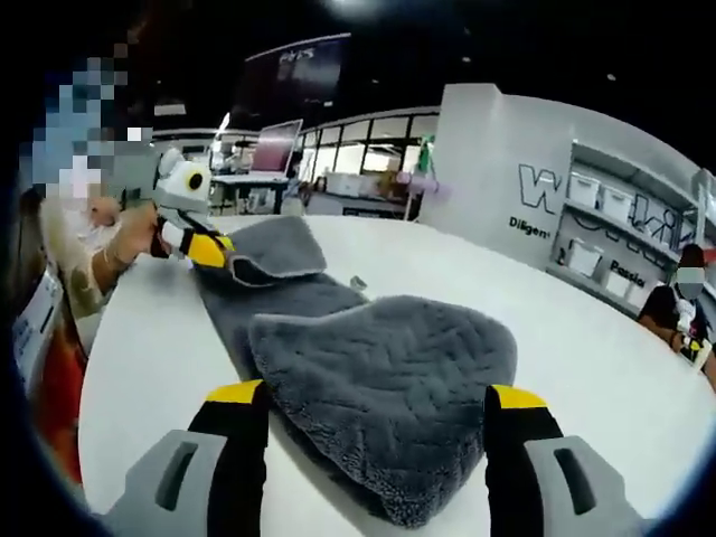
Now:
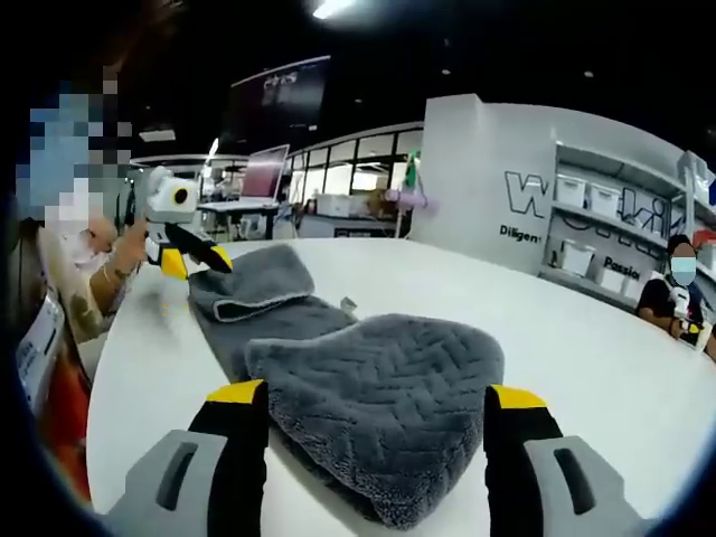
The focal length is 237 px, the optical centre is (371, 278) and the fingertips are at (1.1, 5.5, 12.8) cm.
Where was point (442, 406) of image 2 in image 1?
[456, 397]
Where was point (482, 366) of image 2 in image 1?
[496, 357]
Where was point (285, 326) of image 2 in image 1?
[293, 302]
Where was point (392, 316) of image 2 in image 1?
[405, 297]
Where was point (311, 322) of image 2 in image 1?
[320, 300]
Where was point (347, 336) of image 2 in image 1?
[357, 316]
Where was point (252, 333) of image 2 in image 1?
[257, 308]
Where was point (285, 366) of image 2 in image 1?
[292, 345]
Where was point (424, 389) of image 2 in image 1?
[438, 378]
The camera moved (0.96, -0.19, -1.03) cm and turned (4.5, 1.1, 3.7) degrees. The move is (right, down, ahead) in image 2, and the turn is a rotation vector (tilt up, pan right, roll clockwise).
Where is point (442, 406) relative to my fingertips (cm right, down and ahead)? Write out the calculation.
Same point in image 1: (456, 397)
Lens distortion: too large to triangulate
Depth: about 12.7 cm
Right of the camera: about 4.4 cm
Down from the camera: about 7.9 cm
From the fingertips = (right, down, depth) - fingertips = (4.4, 7.9, 12.7) - (1.1, 5.5, 12.8) = (3.3, 2.4, -0.1) cm
Between the fingers? no
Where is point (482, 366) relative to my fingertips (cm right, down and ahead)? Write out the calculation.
Same point in image 1: (496, 357)
Lens distortion: too large to triangulate
Depth: about 15.7 cm
Right of the camera: about 8.4 cm
Down from the camera: about 6.6 cm
From the fingertips = (right, down, depth) - fingertips = (8.4, 6.6, 15.7) - (1.1, 5.5, 12.8) = (7.3, 1.1, 2.9) cm
Between the fingers? no
